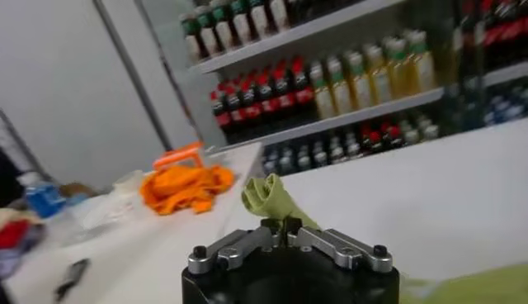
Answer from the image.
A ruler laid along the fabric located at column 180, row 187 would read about 22.7 centimeters.
